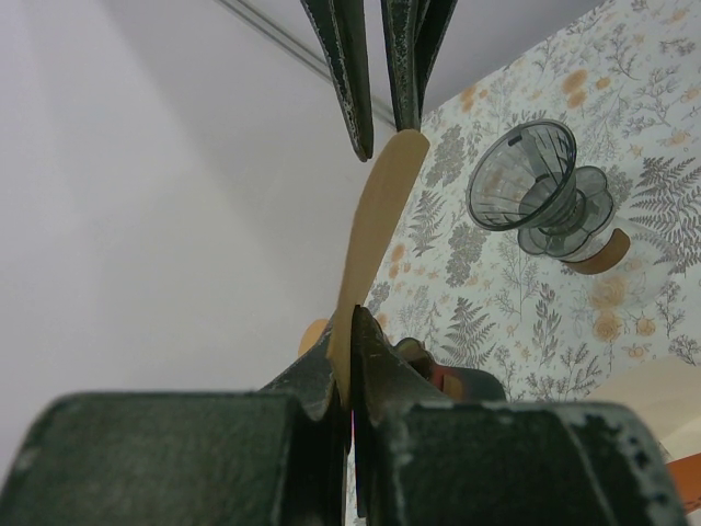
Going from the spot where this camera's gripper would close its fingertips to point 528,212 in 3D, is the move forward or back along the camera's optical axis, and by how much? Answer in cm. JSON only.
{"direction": "forward", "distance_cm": 25.5}

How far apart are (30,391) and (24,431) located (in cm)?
5.2

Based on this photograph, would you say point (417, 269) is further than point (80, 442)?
Yes

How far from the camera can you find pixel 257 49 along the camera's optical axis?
35.62 inches

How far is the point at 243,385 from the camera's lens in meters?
0.760

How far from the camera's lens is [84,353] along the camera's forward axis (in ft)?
2.074

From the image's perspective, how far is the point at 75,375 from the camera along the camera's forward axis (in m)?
0.620

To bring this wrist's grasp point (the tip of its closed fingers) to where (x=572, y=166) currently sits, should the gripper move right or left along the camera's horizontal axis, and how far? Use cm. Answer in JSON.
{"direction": "right", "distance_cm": 16.4}

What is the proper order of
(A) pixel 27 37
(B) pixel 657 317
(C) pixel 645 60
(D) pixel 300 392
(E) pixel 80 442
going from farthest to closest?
1. (A) pixel 27 37
2. (C) pixel 645 60
3. (B) pixel 657 317
4. (D) pixel 300 392
5. (E) pixel 80 442

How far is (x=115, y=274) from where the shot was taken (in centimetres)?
67.5

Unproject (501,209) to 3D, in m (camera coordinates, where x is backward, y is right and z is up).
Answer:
(-0.400, 0.134, 0.051)

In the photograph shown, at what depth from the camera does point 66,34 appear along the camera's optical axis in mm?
692

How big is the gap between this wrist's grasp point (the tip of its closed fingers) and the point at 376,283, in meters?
0.724

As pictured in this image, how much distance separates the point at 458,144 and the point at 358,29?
72.6cm

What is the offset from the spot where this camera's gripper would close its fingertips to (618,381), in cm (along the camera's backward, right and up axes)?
(-17.4, 20.1, -7.0)

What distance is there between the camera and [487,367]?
566 millimetres

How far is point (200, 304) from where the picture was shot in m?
0.744

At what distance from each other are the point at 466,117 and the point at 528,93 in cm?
14.9

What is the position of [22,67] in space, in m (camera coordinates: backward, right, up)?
(-0.649, -0.511, 0.300)

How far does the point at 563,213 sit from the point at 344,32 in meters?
0.292

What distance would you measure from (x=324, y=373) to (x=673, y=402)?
0.393 meters

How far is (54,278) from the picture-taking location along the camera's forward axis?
62.7cm

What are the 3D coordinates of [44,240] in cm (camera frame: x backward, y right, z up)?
(-62.8, -46.2, 3.5)

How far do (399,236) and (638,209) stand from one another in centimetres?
45.3

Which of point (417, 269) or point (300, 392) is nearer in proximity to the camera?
point (300, 392)

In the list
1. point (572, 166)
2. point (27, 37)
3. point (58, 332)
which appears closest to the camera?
point (572, 166)

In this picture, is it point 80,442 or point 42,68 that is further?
point 42,68
